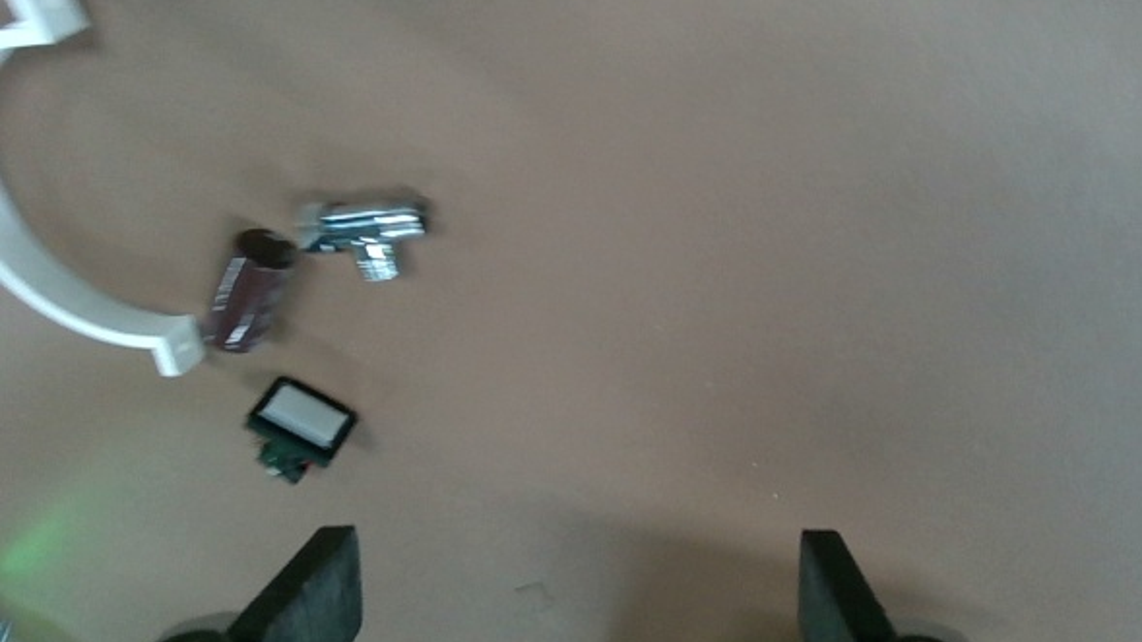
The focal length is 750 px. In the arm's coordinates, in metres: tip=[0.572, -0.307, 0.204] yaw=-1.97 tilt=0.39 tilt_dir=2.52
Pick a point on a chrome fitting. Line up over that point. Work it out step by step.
Chrome fitting: at (371, 225)
Where the gripper would land: (642, 220)
Gap right in the picture ≈ -0.124 m
Gap up in the picture ≈ 0.002 m
Picture right, in the arm's axes = (cos(yaw), sin(yaw)) = (cos(-1.97), sin(-1.97)) = (-0.389, -0.921)
Picture up, in the arm's axes = (-sin(yaw), cos(yaw)) = (0.921, -0.389)
Move = gap right · picture right + gap up · picture up = -0.124 · (-0.389, -0.921) + 0.002 · (0.921, -0.389) = (0.050, 0.113) m
Target = tip + move = (0.572, -0.307) + (0.050, 0.113) = (0.622, -0.194) m
Distance to move = √(0.050² + 0.113²) = 0.124 m
Lined up already (within 0.02 m)? 0.124 ≥ 0.02, so no
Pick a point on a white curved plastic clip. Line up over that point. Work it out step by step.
White curved plastic clip: at (59, 280)
Where the gripper would land: (642, 220)
Gap right in the picture ≈ -0.309 m
Gap up in the picture ≈ -0.038 m
Picture right, in the arm's axes = (cos(yaw), sin(yaw)) = (cos(-1.97), sin(-1.97)) = (-0.389, -0.921)
Picture up, in the arm's axes = (-sin(yaw), cos(yaw)) = (0.921, -0.389)
Move = gap right · picture right + gap up · picture up = -0.309 · (-0.389, -0.921) + (-0.038) · (0.921, -0.389) = (0.085, 0.299) m
Target = tip + move = (0.572, -0.307) + (0.085, 0.299) = (0.657, -0.008) m
Distance to move = √(0.085² + 0.299²) = 0.311 m
Lined up already (within 0.02 m)? 0.311 ≥ 0.02, so no
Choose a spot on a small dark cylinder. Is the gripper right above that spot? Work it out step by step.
Small dark cylinder: at (249, 289)
Where the gripper would land: (642, 220)
Gap right in the picture ≈ -0.190 m
Gap up in the picture ≈ -0.031 m
Picture right, in the arm's axes = (cos(yaw), sin(yaw)) = (cos(-1.97), sin(-1.97)) = (-0.389, -0.921)
Picture up, in the arm's axes = (-sin(yaw), cos(yaw)) = (0.921, -0.389)
Move = gap right · picture right + gap up · picture up = -0.190 · (-0.389, -0.921) + (-0.031) · (0.921, -0.389) = (0.045, 0.187) m
Target = tip + move = (0.572, -0.307) + (0.045, 0.187) = (0.617, -0.120) m
Distance to move = √(0.045² + 0.187²) = 0.192 m
Lined up (within 0.02 m)? 0.192 ≥ 0.02, so no
